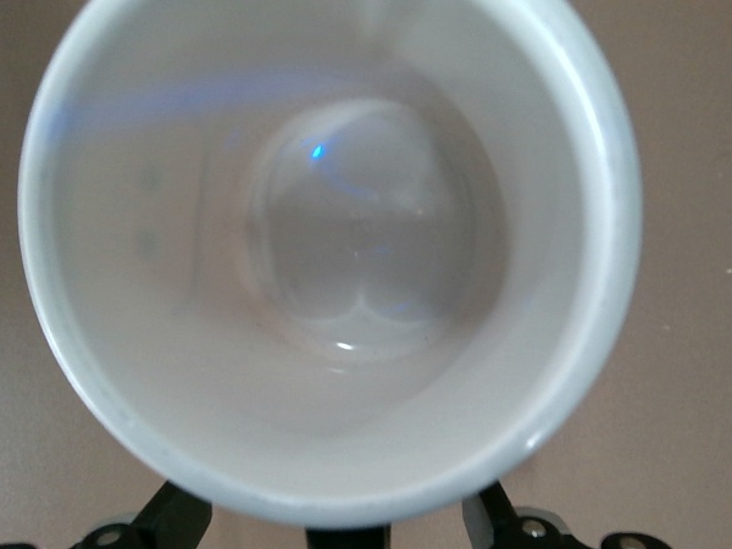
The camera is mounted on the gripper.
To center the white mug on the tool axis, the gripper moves 0.1 centimetres to the left and 8.1 centimetres up.
